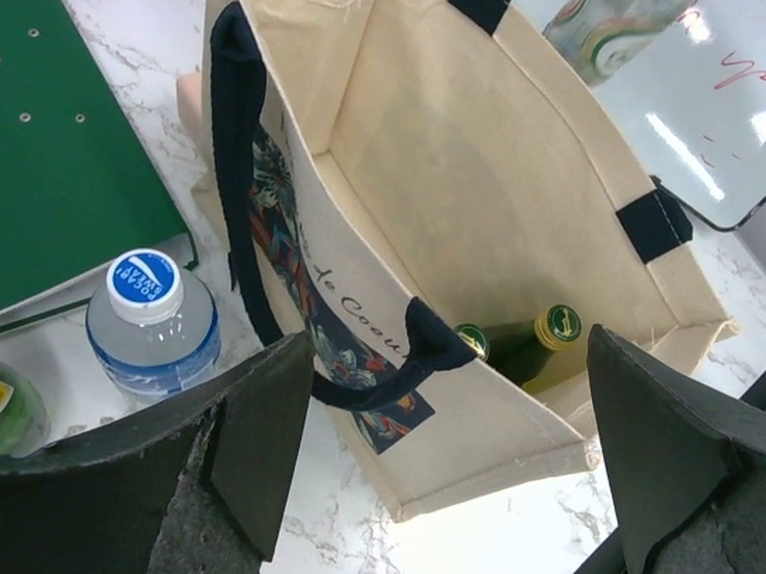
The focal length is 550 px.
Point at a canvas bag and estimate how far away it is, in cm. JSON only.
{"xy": [432, 160], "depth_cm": 45.3}
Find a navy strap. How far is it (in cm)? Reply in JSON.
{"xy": [438, 350], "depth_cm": 23.1}
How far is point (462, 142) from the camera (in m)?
0.43
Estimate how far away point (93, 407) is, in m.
0.39
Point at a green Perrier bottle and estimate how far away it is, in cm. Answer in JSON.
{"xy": [522, 347], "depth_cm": 36.9}
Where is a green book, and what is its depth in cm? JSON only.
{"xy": [83, 197], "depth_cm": 38.5}
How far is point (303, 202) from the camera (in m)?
0.28
